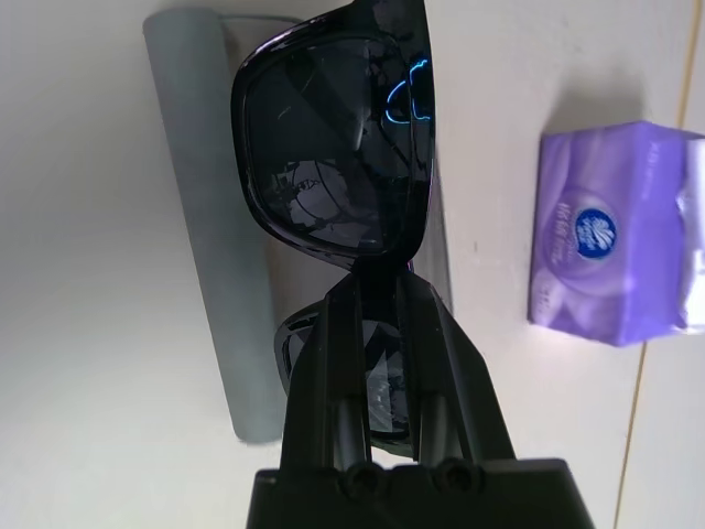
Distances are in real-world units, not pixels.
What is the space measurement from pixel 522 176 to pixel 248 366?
0.639ft

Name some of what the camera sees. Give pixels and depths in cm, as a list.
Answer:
- black sunglasses [336,131]: 11.2 cm
- purple tissue pack [611,248]: 22.1 cm

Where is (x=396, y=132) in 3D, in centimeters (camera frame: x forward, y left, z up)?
(10.9, -1.3, 3.3)

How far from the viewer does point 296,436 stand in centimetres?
7.5

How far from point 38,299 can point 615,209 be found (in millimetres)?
256

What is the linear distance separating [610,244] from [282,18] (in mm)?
191

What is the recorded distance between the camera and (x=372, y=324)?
0.402ft

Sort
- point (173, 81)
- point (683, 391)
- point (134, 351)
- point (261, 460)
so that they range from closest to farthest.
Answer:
point (173, 81) < point (134, 351) < point (261, 460) < point (683, 391)

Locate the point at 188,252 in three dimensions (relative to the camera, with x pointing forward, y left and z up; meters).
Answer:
(0.167, 0.061, 0.004)

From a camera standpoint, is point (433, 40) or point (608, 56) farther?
point (608, 56)

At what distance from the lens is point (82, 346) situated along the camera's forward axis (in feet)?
0.50

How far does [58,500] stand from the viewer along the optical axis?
0.15 metres

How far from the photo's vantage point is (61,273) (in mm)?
146

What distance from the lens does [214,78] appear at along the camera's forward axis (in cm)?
13.8

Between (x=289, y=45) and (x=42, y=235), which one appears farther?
(x=42, y=235)

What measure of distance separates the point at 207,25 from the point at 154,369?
0.403ft

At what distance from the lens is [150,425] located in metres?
0.17

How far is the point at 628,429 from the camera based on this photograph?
35.4 centimetres
